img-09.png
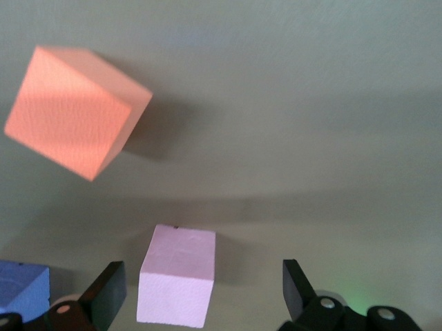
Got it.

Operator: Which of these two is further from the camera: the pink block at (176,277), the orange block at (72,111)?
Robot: The pink block is more distant.
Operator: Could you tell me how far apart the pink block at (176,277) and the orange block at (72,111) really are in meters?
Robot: Looks like 0.133 m.
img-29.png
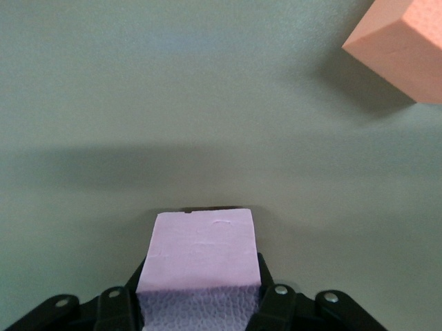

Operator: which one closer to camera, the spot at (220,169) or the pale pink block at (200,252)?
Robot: Closer: the pale pink block at (200,252)
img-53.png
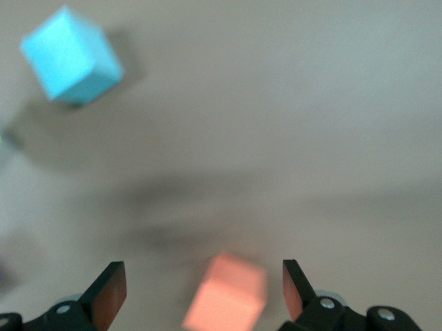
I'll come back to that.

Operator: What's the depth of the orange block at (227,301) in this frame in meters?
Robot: 0.267 m, roughly.
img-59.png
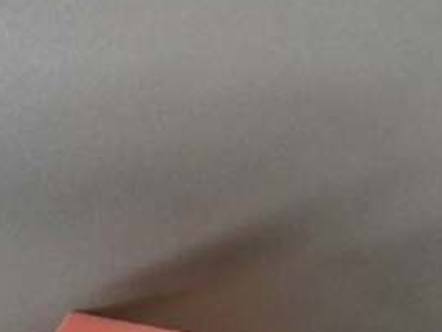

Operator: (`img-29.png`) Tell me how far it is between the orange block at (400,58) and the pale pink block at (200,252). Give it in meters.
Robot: ~0.131 m
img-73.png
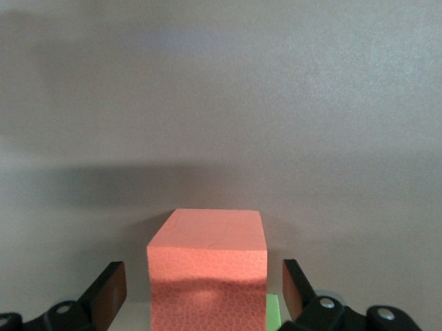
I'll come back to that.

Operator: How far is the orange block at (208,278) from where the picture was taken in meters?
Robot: Depth: 0.127 m.
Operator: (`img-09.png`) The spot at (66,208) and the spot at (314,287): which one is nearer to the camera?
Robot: That would be the spot at (66,208).
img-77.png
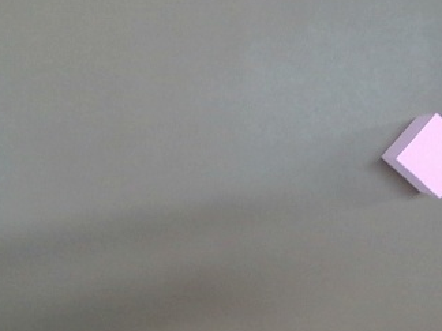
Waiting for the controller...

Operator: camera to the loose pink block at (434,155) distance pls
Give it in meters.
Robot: That's 0.504 m.
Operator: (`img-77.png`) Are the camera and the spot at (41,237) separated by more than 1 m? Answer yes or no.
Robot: No
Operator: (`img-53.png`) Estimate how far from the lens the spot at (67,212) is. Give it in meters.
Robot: I'd estimate 0.355 m.
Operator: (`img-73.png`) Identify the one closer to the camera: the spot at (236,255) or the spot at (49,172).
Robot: Looks like the spot at (236,255).
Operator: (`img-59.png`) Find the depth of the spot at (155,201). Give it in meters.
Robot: Roughly 0.160 m from the viewpoint.
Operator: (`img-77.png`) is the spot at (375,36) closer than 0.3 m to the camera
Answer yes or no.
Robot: No
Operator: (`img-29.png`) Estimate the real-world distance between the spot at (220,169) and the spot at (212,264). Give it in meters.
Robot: Roughly 0.069 m in a straight line.
